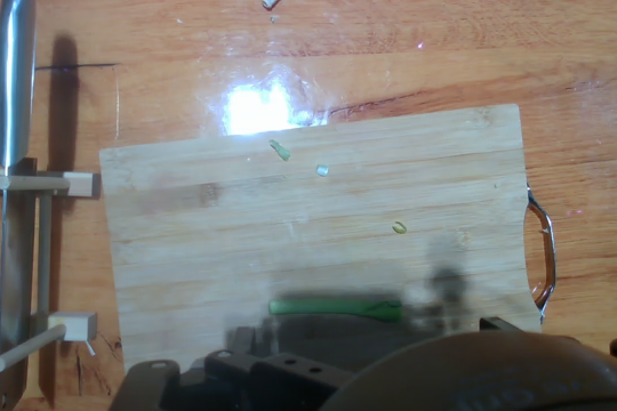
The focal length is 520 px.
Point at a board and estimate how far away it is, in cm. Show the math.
Pixel: (242, 232)
Edges: (115, 270), (523, 225)
Span in pixels = √((523 - 115)² + (270 - 225)²) = 410 px
Real span ≈ 32.4 cm
Distance = focal length · real span / span in pixels = 520 · 32.4 / 410 = 41.1 cm
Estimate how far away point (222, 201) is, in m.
0.409
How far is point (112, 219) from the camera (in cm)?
41.0
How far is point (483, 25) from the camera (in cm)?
42.2
